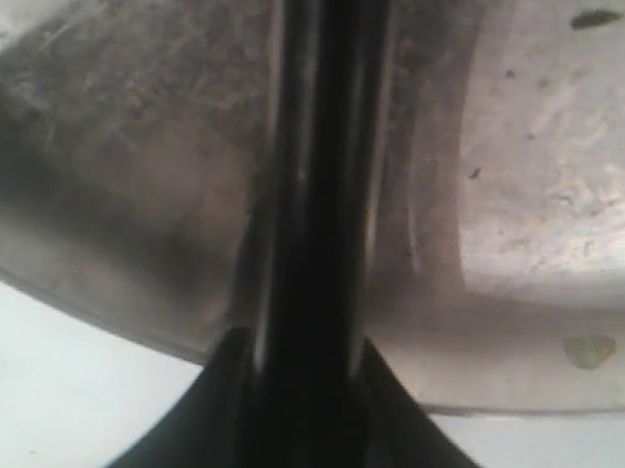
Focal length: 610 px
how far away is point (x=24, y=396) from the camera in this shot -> The depth is 163 millimeters.
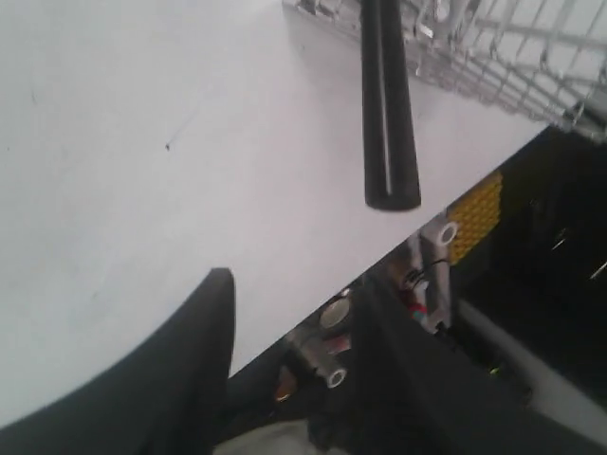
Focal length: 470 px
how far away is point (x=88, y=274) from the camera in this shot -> The depth is 269 millimeters.
